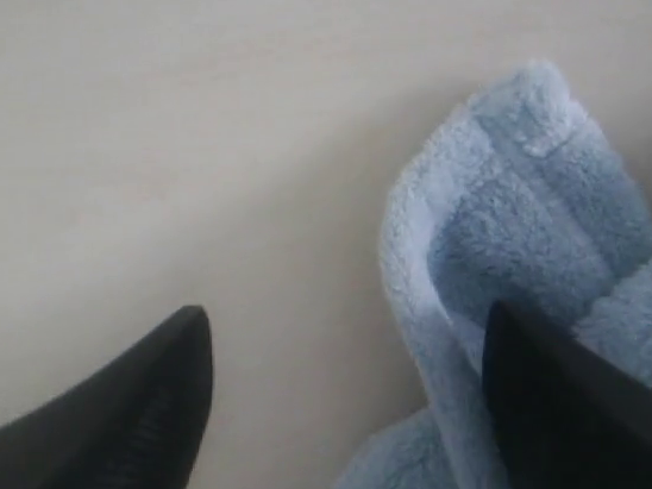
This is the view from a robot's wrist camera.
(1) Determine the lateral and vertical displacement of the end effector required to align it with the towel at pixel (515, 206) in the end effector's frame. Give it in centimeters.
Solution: Right: 4 cm, then up: 3 cm
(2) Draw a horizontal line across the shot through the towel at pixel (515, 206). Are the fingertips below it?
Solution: Yes
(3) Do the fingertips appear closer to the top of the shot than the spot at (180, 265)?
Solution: No
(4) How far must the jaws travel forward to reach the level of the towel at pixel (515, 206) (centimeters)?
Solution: 3 cm
